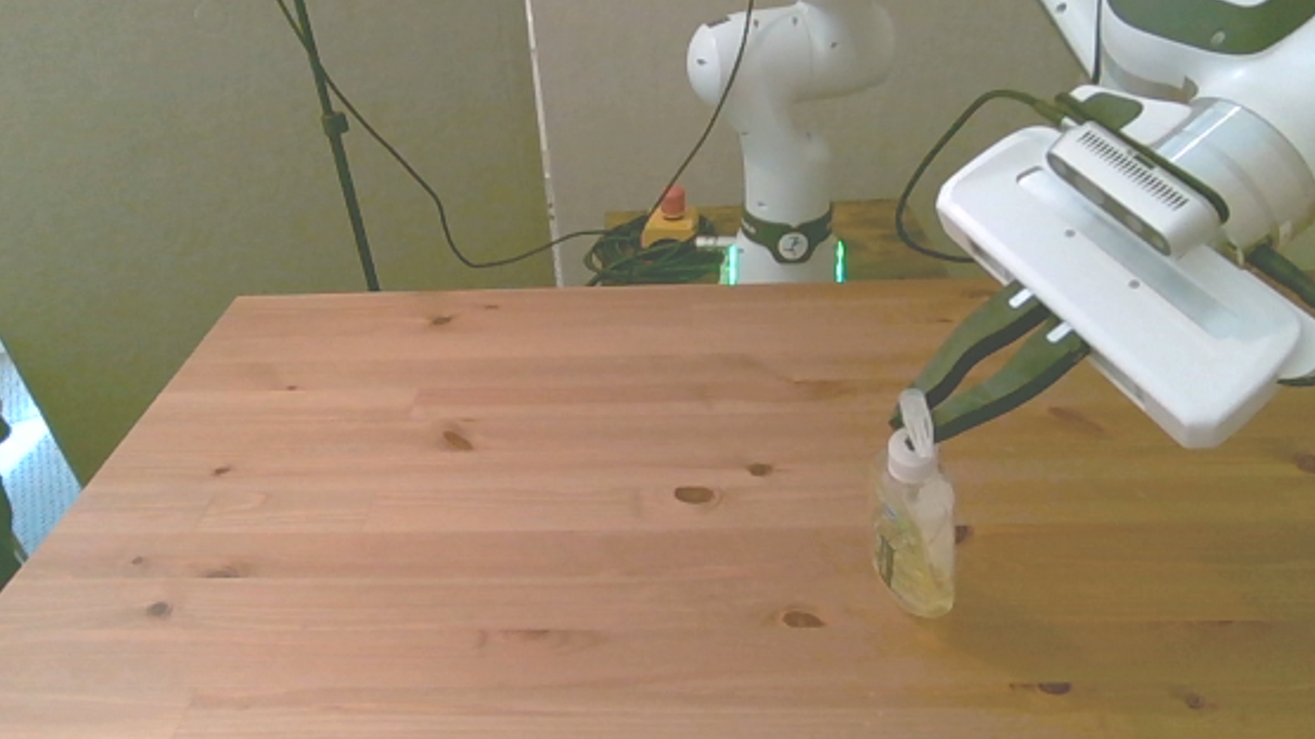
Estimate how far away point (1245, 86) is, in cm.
46.2
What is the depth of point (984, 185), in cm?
53.1
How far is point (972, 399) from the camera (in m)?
0.485
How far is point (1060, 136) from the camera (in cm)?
51.3
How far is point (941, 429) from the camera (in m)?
0.501
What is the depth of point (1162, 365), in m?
0.440
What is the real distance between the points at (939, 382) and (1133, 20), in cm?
22.1
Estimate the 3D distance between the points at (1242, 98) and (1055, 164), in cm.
9.1
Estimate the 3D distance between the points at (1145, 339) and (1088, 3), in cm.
30.8
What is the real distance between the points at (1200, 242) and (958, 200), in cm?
12.5
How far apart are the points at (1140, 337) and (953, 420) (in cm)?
9.9
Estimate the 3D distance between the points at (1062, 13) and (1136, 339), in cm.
31.1
